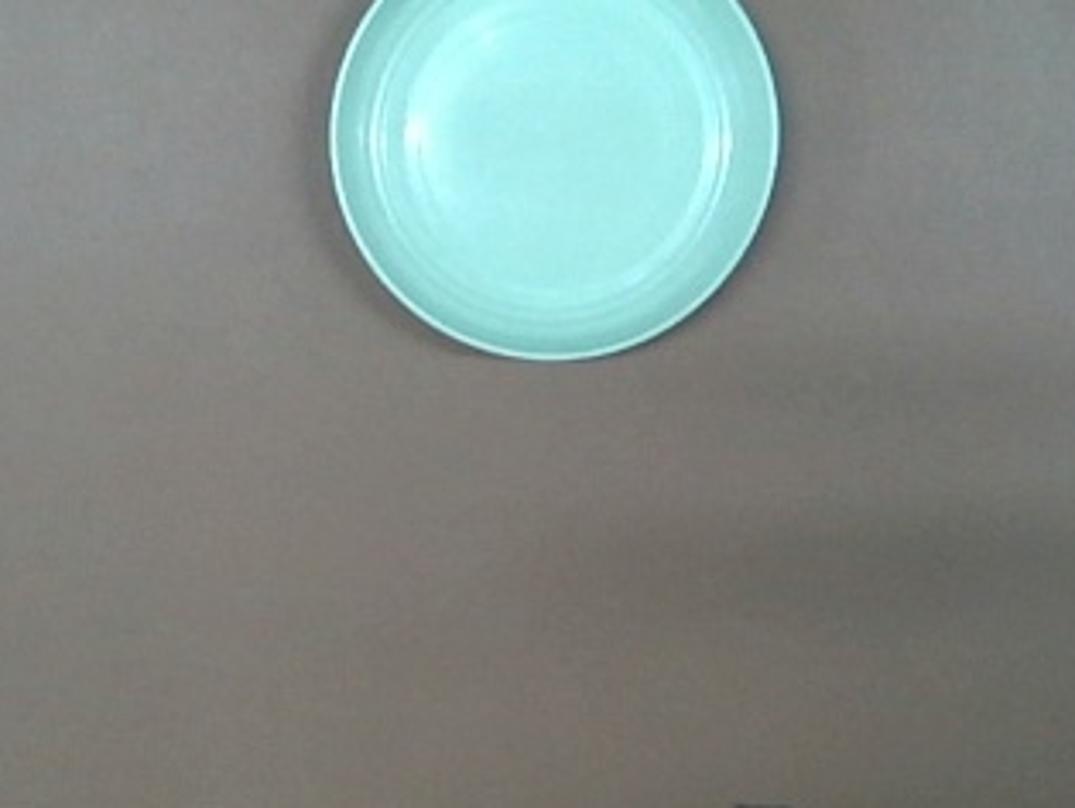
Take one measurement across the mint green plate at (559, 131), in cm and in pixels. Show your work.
Physical size ≈ 20.0 cm
Edge pixels: (330, 135), (778, 135)
Apparent size = 778 - 330 = 448 px
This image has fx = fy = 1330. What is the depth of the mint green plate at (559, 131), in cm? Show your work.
Depth = focal length · physical size / apparent size = 1330 · 20.0 / 448 = 59.4 cm
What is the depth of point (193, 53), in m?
0.615
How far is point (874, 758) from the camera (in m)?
0.651
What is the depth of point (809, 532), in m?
0.638
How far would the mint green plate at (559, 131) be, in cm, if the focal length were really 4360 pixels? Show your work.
Depth = focal length · physical size / apparent size = 4360 · 20.0 / 448 = 194.6 cm
